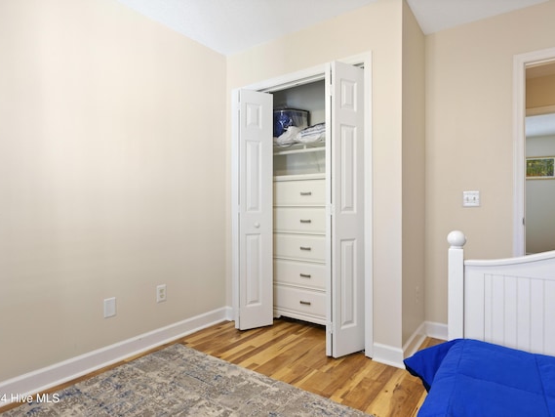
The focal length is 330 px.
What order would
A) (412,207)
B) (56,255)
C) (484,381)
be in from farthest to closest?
(412,207)
(56,255)
(484,381)

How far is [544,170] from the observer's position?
6528 mm

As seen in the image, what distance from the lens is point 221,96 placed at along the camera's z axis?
3.09 m

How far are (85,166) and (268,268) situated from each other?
1.61m

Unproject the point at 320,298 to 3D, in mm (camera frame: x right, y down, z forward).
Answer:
(364, 759, 2821)

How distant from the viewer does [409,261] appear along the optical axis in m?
2.34

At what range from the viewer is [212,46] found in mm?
2946

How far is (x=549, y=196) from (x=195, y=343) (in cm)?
729

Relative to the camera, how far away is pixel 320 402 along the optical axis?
5.78ft

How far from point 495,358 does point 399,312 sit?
3.72 feet

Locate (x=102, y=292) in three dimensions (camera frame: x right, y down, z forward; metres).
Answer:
(-1.15, 0.55, 2.23)

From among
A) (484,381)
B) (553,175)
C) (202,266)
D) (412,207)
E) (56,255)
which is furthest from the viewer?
(553,175)

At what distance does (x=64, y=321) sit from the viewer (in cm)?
204

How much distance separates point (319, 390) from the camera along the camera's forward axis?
189 cm

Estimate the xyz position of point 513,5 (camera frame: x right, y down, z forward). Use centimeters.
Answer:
(165, -142, 231)

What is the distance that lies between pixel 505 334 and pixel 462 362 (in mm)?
339

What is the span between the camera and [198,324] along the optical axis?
2.86m

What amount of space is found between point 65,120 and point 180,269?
1328 mm

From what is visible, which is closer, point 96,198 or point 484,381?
point 484,381

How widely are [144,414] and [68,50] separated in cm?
211

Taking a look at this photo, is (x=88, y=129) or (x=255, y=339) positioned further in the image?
(x=255, y=339)

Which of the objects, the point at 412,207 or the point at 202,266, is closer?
the point at 412,207

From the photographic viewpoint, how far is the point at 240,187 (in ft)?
9.39
